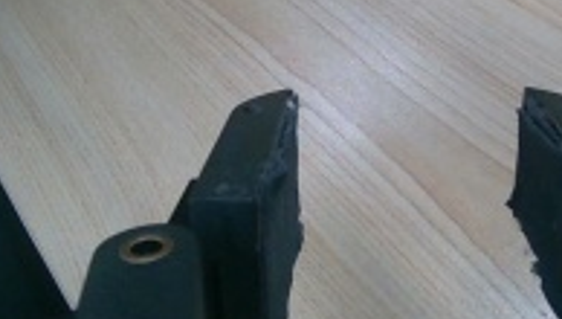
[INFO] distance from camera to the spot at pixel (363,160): 0.18 m
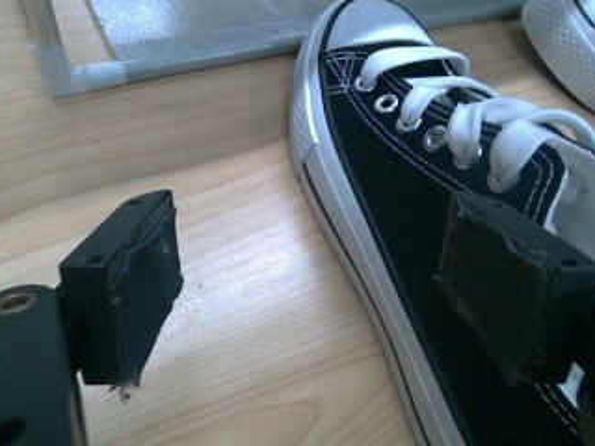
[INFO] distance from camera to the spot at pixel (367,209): 0.16 m
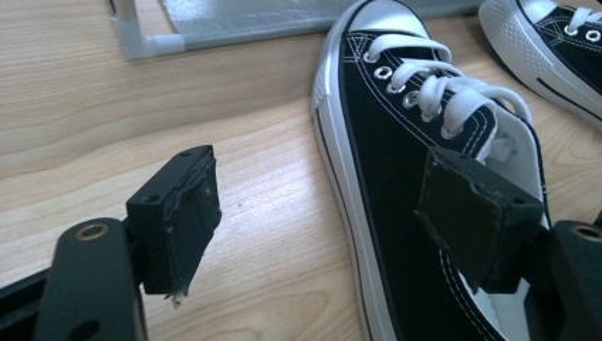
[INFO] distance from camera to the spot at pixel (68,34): 0.19 m
